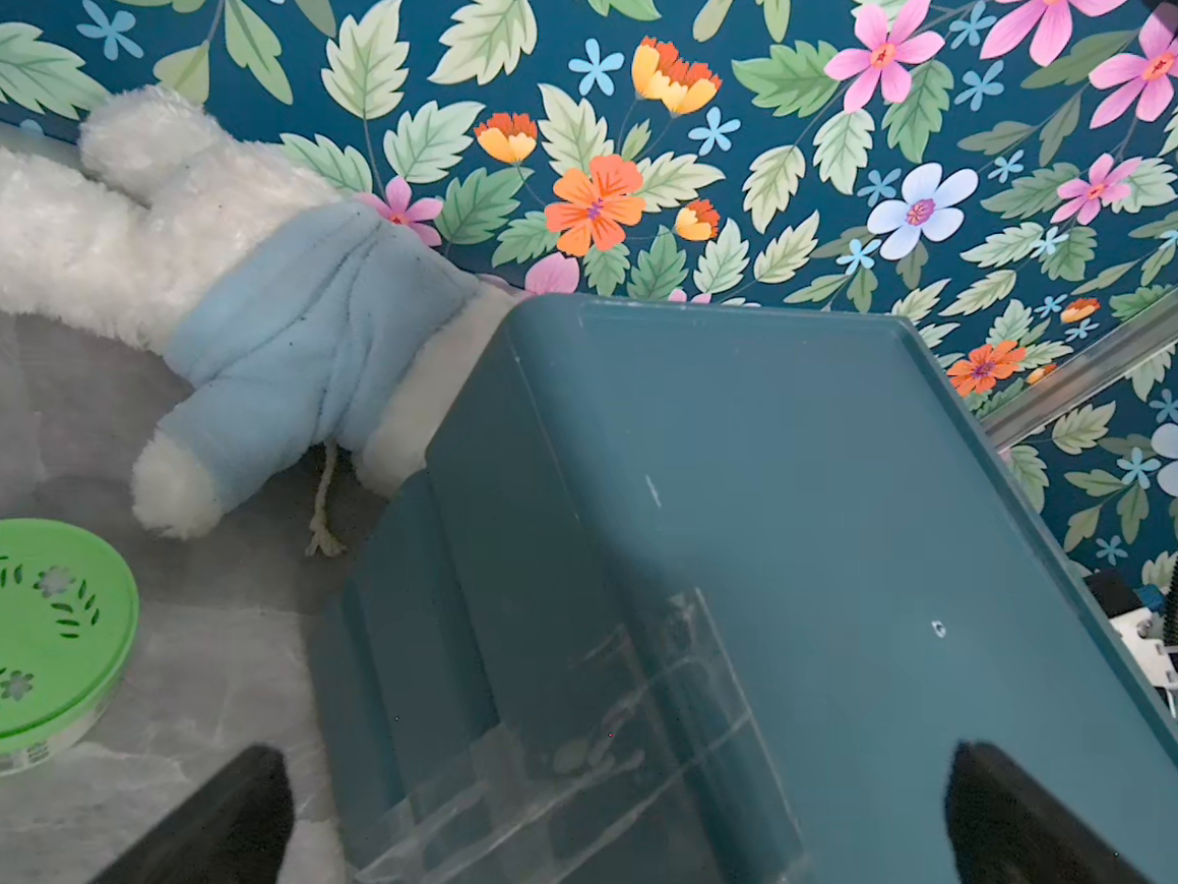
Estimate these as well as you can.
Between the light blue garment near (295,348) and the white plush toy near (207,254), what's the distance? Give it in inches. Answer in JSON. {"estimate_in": 2.0}
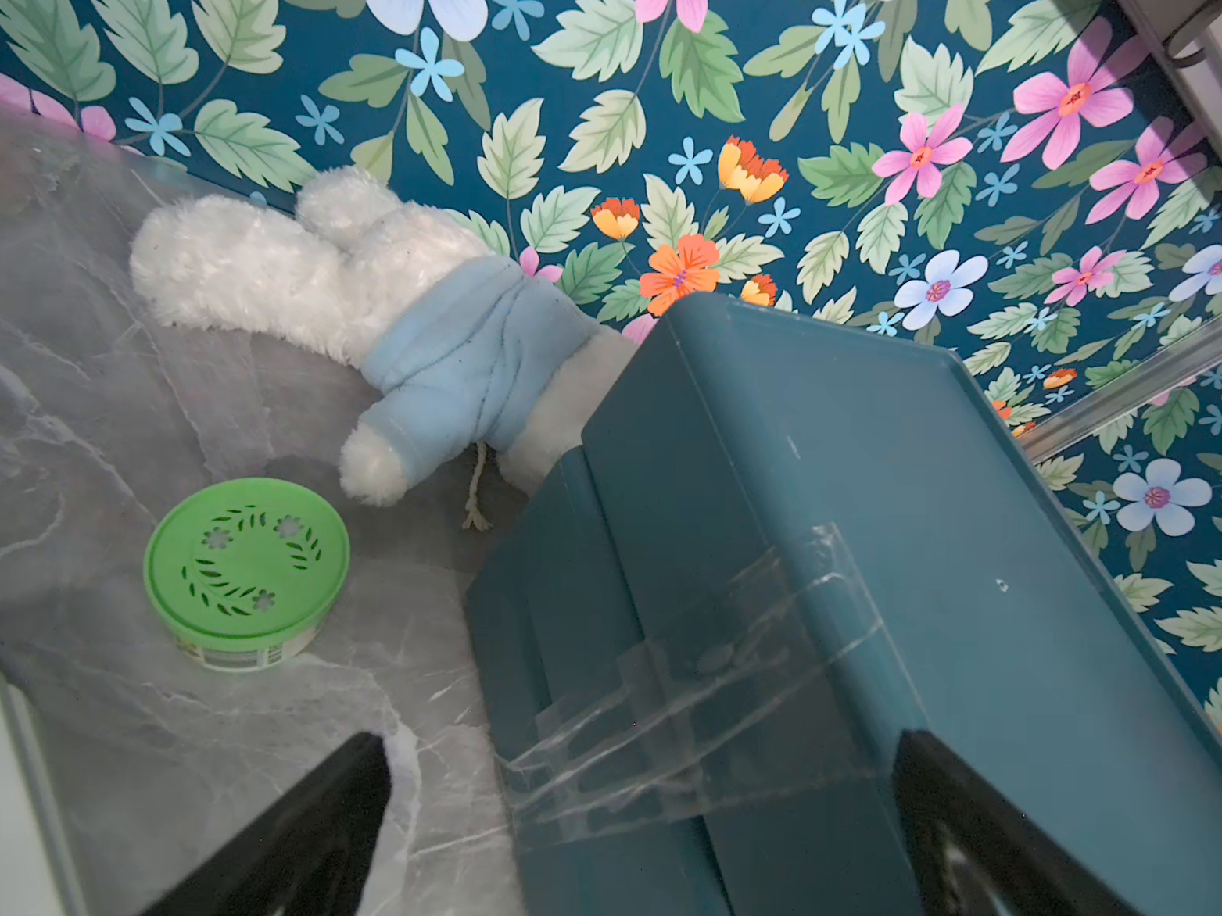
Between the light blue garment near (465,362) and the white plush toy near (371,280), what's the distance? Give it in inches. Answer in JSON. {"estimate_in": 2.5}
